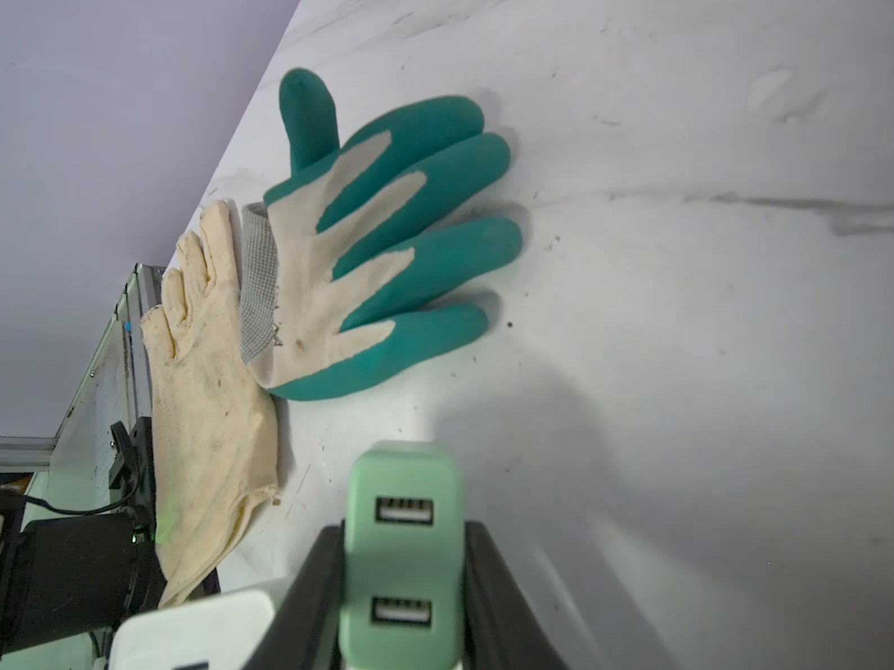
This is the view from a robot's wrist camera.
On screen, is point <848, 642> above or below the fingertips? Below
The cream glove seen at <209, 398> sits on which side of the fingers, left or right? Left
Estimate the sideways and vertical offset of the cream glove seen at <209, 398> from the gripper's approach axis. Left: 12.5 centimeters; down: 5.8 centimeters
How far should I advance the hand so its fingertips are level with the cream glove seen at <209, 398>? About 13.7 centimeters
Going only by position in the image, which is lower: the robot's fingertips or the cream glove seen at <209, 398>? The robot's fingertips
